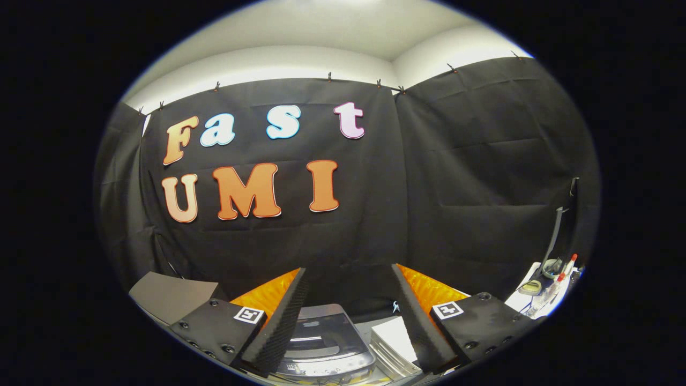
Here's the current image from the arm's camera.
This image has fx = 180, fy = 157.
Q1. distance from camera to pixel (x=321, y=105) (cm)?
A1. ~95.7 cm

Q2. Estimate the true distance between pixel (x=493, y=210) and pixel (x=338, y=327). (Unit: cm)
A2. ~88.3 cm

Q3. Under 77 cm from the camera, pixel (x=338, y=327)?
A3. yes

